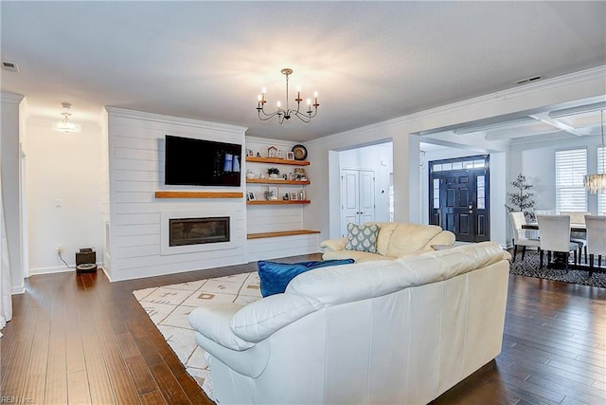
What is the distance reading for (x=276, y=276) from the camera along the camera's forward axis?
1768mm

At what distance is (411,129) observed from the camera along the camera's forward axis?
5.49 m

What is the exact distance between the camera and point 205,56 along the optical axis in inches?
124

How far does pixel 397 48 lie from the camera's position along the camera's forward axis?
9.95ft

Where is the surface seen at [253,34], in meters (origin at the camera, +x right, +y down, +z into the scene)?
(-0.42, -1.42, 2.74)

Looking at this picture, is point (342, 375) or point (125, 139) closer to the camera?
point (342, 375)

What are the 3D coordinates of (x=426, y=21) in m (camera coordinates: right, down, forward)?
(0.98, -1.44, 2.57)

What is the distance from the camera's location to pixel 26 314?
355 cm

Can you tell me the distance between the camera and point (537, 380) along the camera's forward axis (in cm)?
218

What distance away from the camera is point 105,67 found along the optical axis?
3.41 metres

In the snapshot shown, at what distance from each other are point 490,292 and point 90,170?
660 centimetres

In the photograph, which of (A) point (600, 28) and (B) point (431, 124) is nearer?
(A) point (600, 28)

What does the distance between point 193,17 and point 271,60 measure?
923 millimetres

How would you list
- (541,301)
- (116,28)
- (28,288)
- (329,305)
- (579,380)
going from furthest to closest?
(28,288)
(541,301)
(116,28)
(579,380)
(329,305)

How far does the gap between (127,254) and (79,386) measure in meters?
3.23

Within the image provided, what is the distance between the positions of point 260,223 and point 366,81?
13.8 ft

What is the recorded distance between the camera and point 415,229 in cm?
427

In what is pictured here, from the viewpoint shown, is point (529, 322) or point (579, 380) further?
point (529, 322)

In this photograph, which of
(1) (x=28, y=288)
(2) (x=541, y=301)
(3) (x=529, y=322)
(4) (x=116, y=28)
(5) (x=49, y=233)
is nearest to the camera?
(4) (x=116, y=28)

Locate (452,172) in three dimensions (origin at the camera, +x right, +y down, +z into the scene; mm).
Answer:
(4130, -839, 8953)

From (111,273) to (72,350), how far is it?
8.45 feet

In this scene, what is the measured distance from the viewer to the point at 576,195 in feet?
22.9

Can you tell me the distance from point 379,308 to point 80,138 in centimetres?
649
